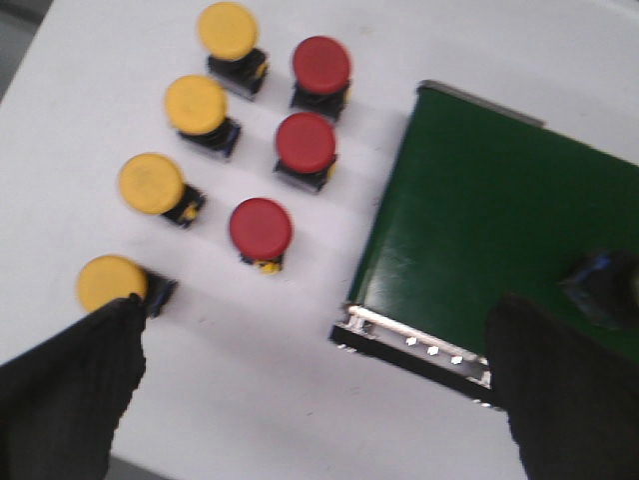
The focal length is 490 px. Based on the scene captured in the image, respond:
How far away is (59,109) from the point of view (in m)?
0.368

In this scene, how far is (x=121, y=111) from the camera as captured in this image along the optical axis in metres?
0.370

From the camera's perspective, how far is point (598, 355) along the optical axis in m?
0.076

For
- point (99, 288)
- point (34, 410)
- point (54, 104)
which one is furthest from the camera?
point (54, 104)

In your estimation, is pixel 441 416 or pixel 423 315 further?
pixel 441 416

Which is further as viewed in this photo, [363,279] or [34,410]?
[363,279]

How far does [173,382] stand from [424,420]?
178 millimetres

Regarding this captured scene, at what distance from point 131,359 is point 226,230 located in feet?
0.868

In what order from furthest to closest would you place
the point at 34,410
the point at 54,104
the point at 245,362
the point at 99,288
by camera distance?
1. the point at 54,104
2. the point at 245,362
3. the point at 99,288
4. the point at 34,410

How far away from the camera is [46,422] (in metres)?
0.068

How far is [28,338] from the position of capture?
13.49 inches

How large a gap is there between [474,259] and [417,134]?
84mm

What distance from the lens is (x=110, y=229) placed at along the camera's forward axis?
0.356 m

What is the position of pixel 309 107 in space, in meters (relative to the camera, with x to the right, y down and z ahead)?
(-0.008, -0.078, 0.346)

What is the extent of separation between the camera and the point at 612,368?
7.2 cm

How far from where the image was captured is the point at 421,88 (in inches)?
12.46

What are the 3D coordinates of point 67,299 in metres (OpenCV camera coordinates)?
(-0.178, 0.057, 0.348)

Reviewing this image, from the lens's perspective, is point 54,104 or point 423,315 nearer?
point 423,315

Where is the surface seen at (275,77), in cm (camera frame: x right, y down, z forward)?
(-3.5, -10.9, 38.1)

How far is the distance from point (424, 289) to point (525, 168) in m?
0.099

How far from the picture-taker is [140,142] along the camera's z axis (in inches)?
14.46

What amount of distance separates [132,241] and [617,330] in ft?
1.055
